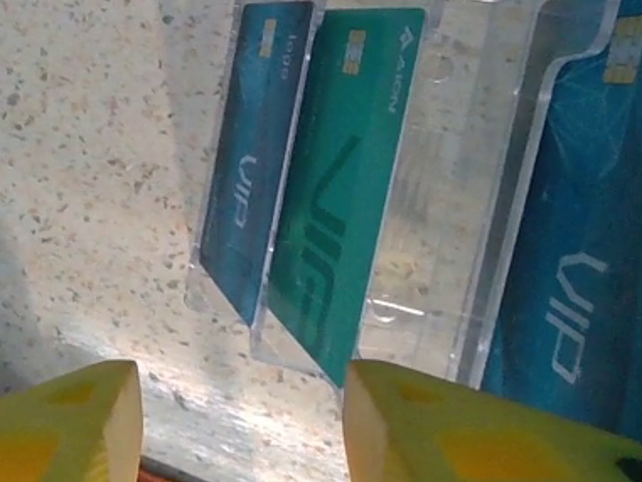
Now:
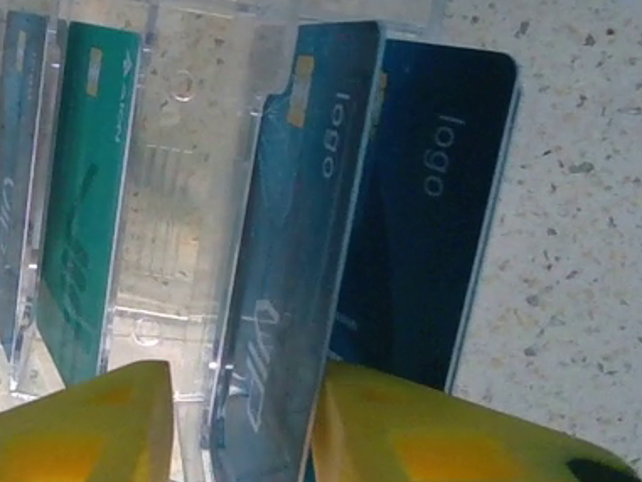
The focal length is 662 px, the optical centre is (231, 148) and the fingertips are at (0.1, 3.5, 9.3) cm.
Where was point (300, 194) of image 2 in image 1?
[637, 145]
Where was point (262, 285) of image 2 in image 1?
[571, 238]
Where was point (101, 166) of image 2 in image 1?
[369, 136]
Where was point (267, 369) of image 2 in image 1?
[588, 319]
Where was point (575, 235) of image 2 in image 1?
out of view
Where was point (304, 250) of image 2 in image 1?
out of view
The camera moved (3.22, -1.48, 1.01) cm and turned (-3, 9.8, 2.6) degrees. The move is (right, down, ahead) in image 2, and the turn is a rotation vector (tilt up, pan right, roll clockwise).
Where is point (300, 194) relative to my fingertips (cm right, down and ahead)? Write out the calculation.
Same point in image 1: (637, 145)
Lens distortion: small
Corrected for the turn = (637, 145) rotated by (3, -9.8, -2.6) degrees = (494, 97)
Parallax in x = 494 - 300 = 194 px
Pixels from centre = 494 - 231 = 263 px
Depth = (focal length · move right - pixels from centre · move ahead) / parallax = (662 · 3.22 - 263 · 1.01) / 194 = (2131.64 - 265.63) / 194 = 1866.01 / 194 = 9.6 cm
Right of the camera = (x - centre x) · depth / focal length = (300 - 231) · 9.6 / 662 = 1.0 cm
Down from the camera = (y - centre y) · depth / focal length = (194 - 148) · 9.6 / 662 = 0.7 cm
From the fingertips = (right, down, depth) - fingertips = (1.0, 0.7, 9.6) - (0.1, 3.5, 9.3) = (0.9, -2.8, 0.3) cm
Between the fingers? no
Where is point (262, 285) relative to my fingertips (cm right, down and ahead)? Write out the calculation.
Same point in image 1: (571, 238)
Lens distortion: small
Corrected for the turn = (571, 238) rotated by (3, -9.8, -2.6) degrees = (440, 186)
Parallax in x = 440 - 262 = 178 px
Pixels from centre = 440 - 231 = 209 px
Depth = (focal length · move right - pixels from centre · move ahead) / parallax = (662 · 3.22 - 209 · 1.01) / 178 = (2131.64 - 211.09) / 178 = 1920.55 / 178 = 10.8 cm
Right of the camera = (x - centre x) · depth / focal length = (262 - 231) · 10.8 / 662 = 0.5 cm
Down from the camera = (y - centre y) · depth / focal length = (285 - 148) · 10.8 / 662 = 2.2 cm
From the fingertips = (right, down, depth) - fingertips = (0.5, 2.2, 10.8) - (0.1, 3.5, 9.3) = (0.4, -1.3, 1.5) cm
Between the fingers? no
